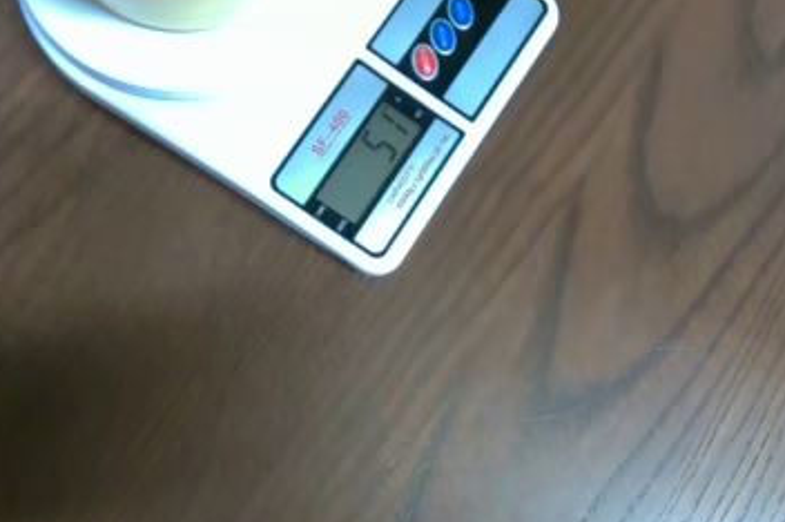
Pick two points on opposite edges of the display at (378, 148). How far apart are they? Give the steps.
True size ≈ 5.2 cm
Edges: (333, 211), (404, 113)
Size in pixels = √((404 - 333)² + (211 - 113)²) = 121 px
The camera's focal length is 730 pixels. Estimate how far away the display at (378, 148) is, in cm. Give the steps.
Depth = focal length × true size / size in pixels = 730 × 5.2 / 121 = 31.4 cm
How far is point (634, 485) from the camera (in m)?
0.302
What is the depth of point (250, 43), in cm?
29.2
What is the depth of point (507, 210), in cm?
31.9
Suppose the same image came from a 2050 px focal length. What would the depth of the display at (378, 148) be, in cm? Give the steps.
Depth = focal length × true size / size in pixels = 2050 × 5.2 / 121 = 88.1 cm
